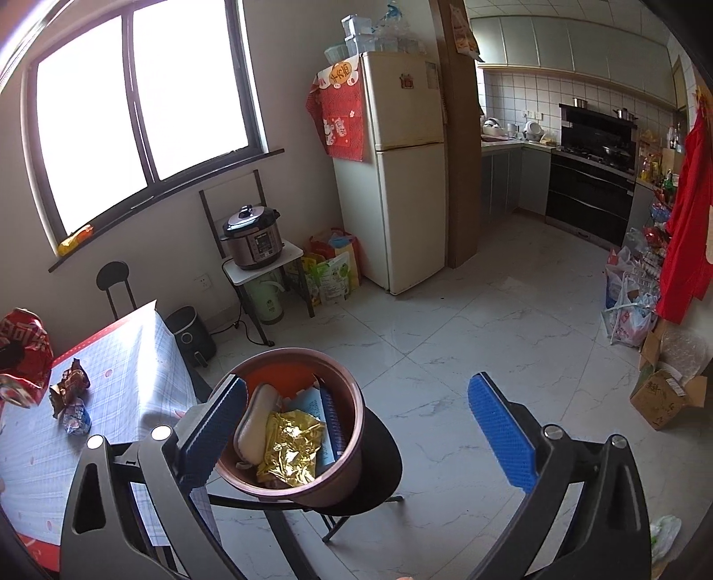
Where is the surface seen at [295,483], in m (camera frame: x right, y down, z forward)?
(-0.091, 0.284, 0.341)

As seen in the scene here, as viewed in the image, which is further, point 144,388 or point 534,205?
point 534,205

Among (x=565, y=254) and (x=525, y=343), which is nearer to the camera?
(x=525, y=343)

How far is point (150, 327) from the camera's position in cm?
52.5

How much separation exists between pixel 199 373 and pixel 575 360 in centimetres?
206.8

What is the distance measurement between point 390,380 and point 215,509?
38.56 inches

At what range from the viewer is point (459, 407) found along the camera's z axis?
3.425 ft

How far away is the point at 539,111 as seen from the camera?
2044 mm

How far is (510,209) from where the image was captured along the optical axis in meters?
2.47

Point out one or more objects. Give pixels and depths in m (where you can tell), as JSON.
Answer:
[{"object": "blue-and-white package", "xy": [328, 419], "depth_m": 0.410}, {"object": "bin", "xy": [351, 458]}, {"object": "crumpled gold wrapper", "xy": [289, 446], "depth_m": 0.389}, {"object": "round black stool", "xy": [384, 463], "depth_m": 0.517}]

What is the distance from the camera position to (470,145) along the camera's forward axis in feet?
4.67

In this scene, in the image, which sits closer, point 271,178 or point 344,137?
point 344,137

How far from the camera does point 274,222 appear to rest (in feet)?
4.20

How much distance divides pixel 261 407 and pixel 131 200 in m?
1.50

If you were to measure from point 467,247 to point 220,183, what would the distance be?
5.511 feet

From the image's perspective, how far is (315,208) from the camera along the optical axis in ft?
5.80

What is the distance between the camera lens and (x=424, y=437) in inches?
37.87

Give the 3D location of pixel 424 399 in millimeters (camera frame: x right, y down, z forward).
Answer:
(299, 444, 1110)
